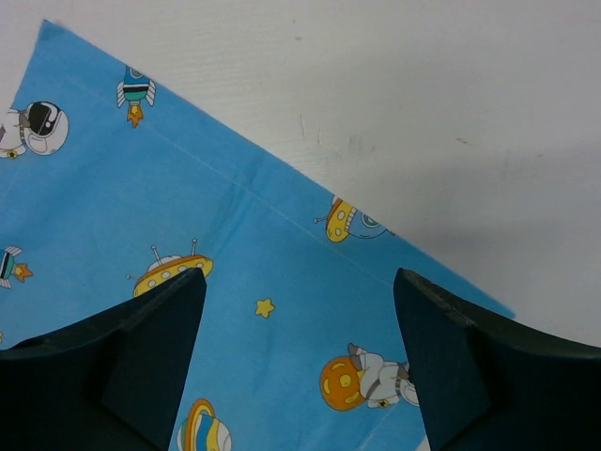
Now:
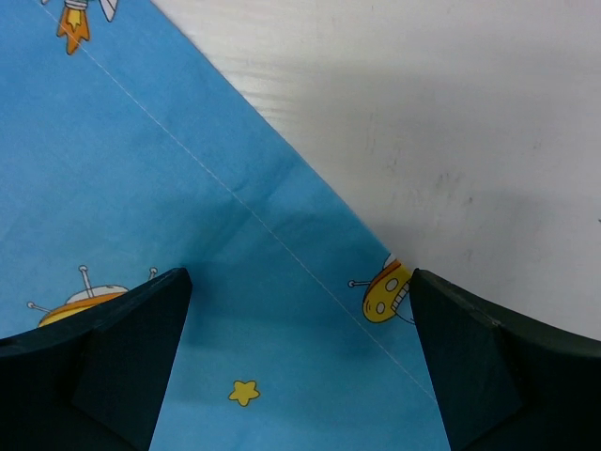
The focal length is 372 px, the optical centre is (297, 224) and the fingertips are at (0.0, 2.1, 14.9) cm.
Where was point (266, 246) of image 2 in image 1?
[258, 208]
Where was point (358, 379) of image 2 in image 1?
[338, 285]
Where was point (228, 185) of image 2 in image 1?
[229, 176]
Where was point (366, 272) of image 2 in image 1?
[323, 210]
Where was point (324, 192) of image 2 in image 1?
[285, 168]
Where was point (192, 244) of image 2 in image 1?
[214, 217]
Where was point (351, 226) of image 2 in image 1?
[306, 184]
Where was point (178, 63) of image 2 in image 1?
[189, 117]
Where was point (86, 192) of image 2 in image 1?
[151, 198]
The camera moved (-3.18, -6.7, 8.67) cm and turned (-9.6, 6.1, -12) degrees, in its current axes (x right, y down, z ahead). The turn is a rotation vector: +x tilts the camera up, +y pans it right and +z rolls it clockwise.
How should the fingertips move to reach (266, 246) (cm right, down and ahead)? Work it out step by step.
Same point in image 1: (258, 208)
Lens distortion: small
Without the rotation = (258, 208) rotated by (9.6, -6.1, 12) degrees = (227, 132)
Parallax in y = 132 − 246 = -114 px
Pixels from centre = 132 − 224 = -92 px
Depth = (focal length × move down − pixels from centre × move ahead) / parallax = (372 × (-6.7) − (-92) × 8.67) / (-114) = (-2492.4 − (-797.64)) / (-114) = -1694.76 / (-114) = 14.9 cm
Right of the camera = (x − centre x) × depth / focal length = (266 − 297) × 14.9 / 372 = -1.2 cm
Down from the camera = (y − centre y) × depth / focal length = (246 − 224) × 14.9 / 372 = 0.9 cm
Offset = (right, down, depth) − fingertips = (-1.2, 0.9, 14.9) − (0.0, 2.1, 14.9) = (-1.2, -1.2, 0.0) cm
Is that point where the fingertips would close? maybe
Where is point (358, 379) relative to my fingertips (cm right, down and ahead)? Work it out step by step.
Same point in image 1: (338, 285)
Lens distortion: small
Without the rotation = (338, 285) rotated by (9.6, -6.1, 12) degrees = (291, 225)
Parallax in y = 225 − 379 = -154 px
Pixels from centre = 225 − 224 = 1 px
Depth = (focal length × move down − pixels from centre × move ahead) / parallax = (372 × (-6.7) − 1 × 8.67) / (-154) = (-2492.4 − 8.67) / (-154) = -2501.07 / (-154) = 16.2 cm
Right of the camera = (x − centre x) × depth / focal length = (358 − 297) × 16.2 / 372 = 2.7 cm
Down from the camera = (y − centre y) × depth / focal length = (379 − 224) × 16.2 / 372 = 6.8 cm
Offset = (right, down, depth) − fingertips = (2.7, 6.8, 16.2) − (0.0, 2.1, 14.9) = (2.7, 4.7, 1.3) cm
Is that point where the fingertips would close? no
